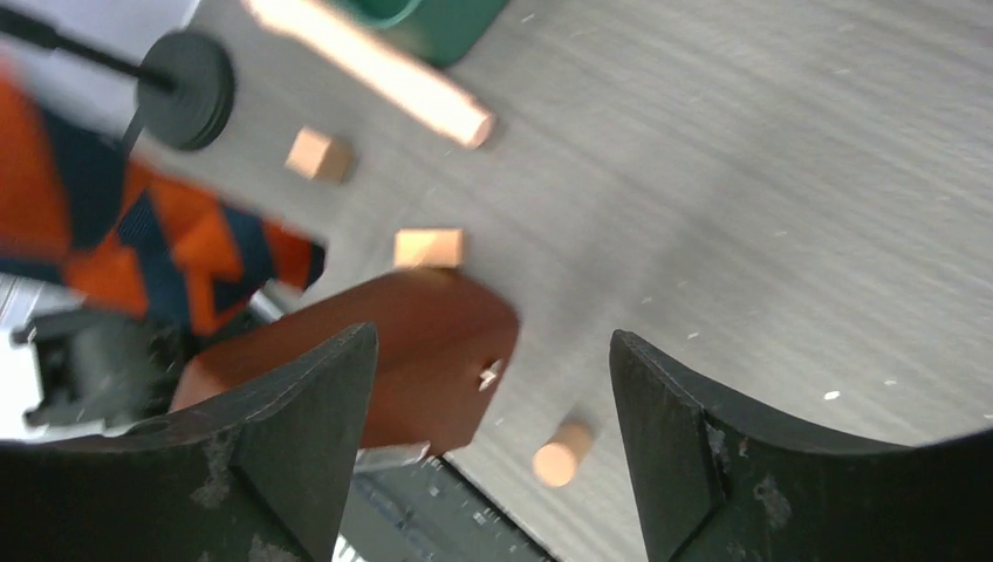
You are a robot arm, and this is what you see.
the small wooden block at (322, 157) horizontal side vs hand	Left
remaining TCP advance to the small wooden block at (322, 157)	22.5 centimetres
